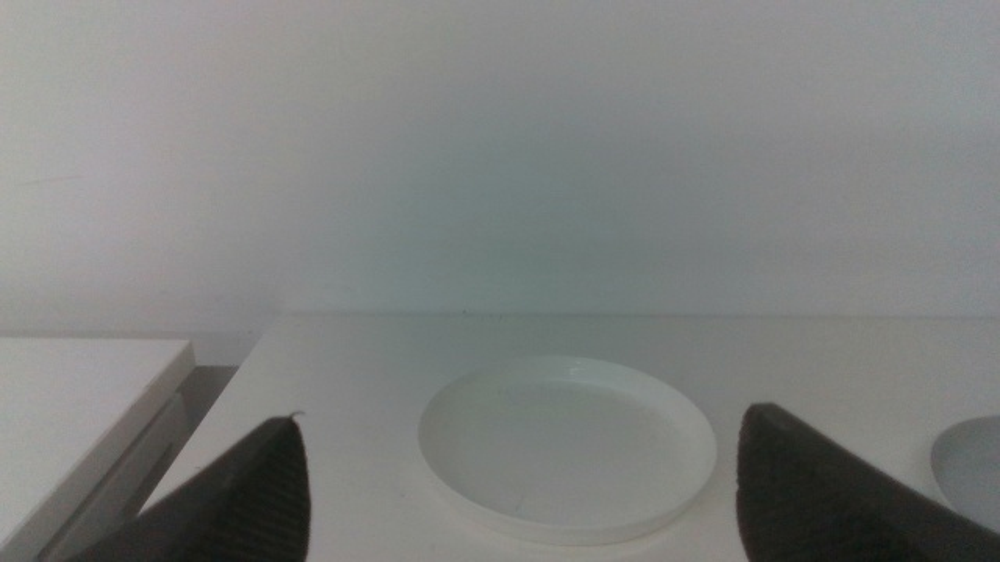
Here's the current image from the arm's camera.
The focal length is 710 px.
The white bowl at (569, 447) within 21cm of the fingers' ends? No
